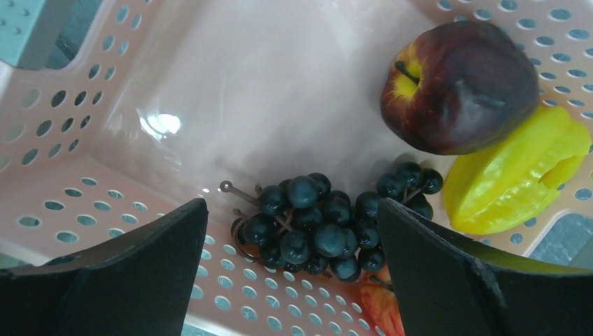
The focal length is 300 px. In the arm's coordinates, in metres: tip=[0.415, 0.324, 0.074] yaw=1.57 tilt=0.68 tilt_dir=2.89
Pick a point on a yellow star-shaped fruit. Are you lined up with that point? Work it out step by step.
Yellow star-shaped fruit: pixel (517, 171)
Going straight down, the gripper lands at: (282, 185)
Gap right in the image ≈ 0.139 m
Gap up in the image ≈ 0.007 m
Image right, in the arm's axes = (cos(yaw), sin(yaw)) = (cos(1.57), sin(1.57)) = (0.001, 1.000)
Image up, in the arm's axes = (-sin(yaw), cos(yaw)) = (-1.000, 0.001)
Move = gap right · image right + gap up · image up = 0.139 · (0.001, 1.000) + 0.007 · (-1.000, 0.001) = (-0.007, 0.139) m
New position = tip + move = (0.415, 0.324) + (-0.007, 0.139) = (0.408, 0.463) m
Distance to move = √((-0.007)² + 0.139²) = 0.139 m
Lined up (within 0.02 m)? 0.139 ≥ 0.02, so no
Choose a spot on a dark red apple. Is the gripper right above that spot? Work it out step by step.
Dark red apple: pixel (458, 84)
Going straight down, the gripper lands at: (282, 185)
Gap right in the image ≈ 0.079 m
Gap up in the image ≈ 0.057 m
Image right, in the arm's axes = (cos(yaw), sin(yaw)) = (cos(1.57), sin(1.57)) = (0.001, 1.000)
Image up, in the arm's axes = (-sin(yaw), cos(yaw)) = (-1.000, 0.001)
Move = gap right · image right + gap up · image up = 0.079 · (0.001, 1.000) + 0.057 · (-1.000, 0.001) = (-0.057, 0.079) m
New position = tip + move = (0.415, 0.324) + (-0.057, 0.079) = (0.358, 0.403) m
Distance to move = √((-0.057)² + 0.079²) = 0.097 m
Lined up (within 0.02 m)? 0.097 ≥ 0.02, so no
